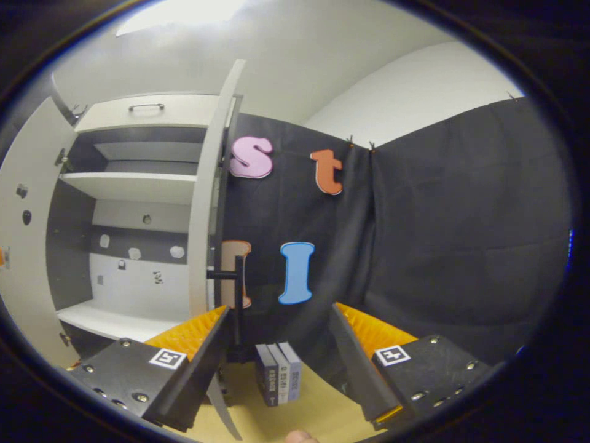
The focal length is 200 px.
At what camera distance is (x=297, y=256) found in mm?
826

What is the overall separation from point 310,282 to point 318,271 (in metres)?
0.069

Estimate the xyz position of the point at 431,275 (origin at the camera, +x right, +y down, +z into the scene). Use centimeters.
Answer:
(55.7, 24.0, 62.5)

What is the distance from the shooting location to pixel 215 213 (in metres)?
0.389

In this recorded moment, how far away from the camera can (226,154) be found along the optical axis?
424 mm

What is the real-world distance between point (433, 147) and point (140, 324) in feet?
4.550

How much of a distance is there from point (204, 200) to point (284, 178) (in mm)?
730

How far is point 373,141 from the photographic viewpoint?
116.9 centimetres

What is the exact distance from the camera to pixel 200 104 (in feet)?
1.360

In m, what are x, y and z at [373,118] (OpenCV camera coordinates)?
(0.600, -0.863, 1.194)

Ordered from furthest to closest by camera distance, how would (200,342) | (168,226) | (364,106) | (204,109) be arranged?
(364,106) > (168,226) > (204,109) > (200,342)

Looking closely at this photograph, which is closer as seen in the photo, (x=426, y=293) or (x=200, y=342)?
(x=200, y=342)

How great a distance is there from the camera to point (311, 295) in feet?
2.757

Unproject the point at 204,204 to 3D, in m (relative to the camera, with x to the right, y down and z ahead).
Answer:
(-0.077, -0.017, 0.153)

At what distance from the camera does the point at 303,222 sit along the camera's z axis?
33.79 inches

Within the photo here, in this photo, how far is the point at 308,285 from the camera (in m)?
0.838

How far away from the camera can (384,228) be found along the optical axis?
88.7cm

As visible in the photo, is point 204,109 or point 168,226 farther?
point 168,226

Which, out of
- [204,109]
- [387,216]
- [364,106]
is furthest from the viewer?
[364,106]

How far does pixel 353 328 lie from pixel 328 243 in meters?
0.790

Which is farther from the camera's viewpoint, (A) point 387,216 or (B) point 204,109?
(A) point 387,216

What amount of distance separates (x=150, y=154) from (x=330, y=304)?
104.4cm

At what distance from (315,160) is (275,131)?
264 millimetres
